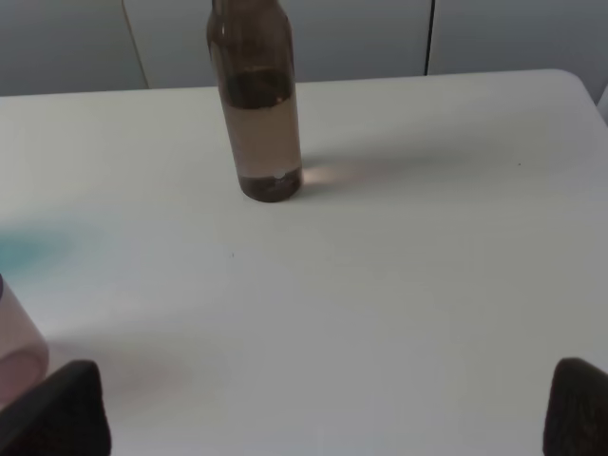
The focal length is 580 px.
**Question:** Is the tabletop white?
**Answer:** Yes, the tabletop is white.

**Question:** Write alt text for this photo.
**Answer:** A brown glass bottle stands near the back edge of a pale table, with a pinkish object partly in view at the left.

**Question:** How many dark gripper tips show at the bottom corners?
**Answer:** Two dark gripper tips show, one in each bottom corner.

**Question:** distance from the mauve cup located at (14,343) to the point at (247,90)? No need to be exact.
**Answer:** Straight line: 252 millimetres.

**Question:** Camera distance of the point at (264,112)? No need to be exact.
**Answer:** The depth is 487 millimetres.

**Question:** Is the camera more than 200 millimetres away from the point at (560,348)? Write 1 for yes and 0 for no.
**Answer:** 1

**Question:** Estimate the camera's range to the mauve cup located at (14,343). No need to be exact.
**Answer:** The camera is 396 millimetres from the mauve cup located at (14,343).

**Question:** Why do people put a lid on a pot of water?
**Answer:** A lid traps heat, so the water boils sooner.

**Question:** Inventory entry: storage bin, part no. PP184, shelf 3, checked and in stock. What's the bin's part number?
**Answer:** PP184

